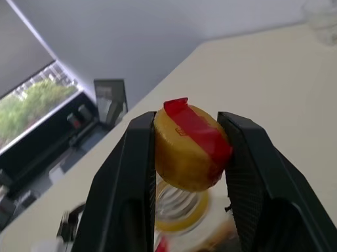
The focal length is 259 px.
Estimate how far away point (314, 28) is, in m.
0.46
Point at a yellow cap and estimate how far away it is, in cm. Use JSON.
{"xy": [188, 146], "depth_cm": 7.7}
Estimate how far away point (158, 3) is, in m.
0.89
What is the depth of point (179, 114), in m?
0.09
